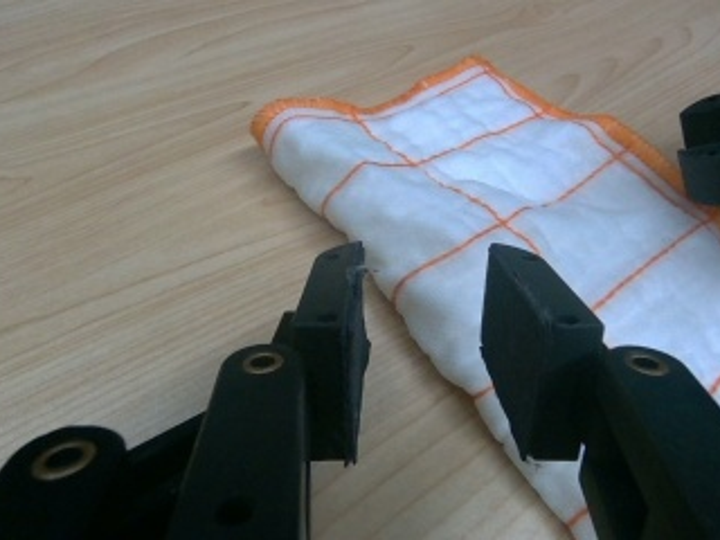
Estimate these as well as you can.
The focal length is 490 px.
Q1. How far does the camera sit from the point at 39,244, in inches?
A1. 6.8 inches

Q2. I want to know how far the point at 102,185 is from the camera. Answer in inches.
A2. 7.5 inches

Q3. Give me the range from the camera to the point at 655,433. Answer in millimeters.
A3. 55 millimeters

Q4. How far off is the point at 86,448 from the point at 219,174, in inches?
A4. 6.0 inches

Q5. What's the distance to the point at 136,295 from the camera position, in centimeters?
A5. 16.4 centimeters

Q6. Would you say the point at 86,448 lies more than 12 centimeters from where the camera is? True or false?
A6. false

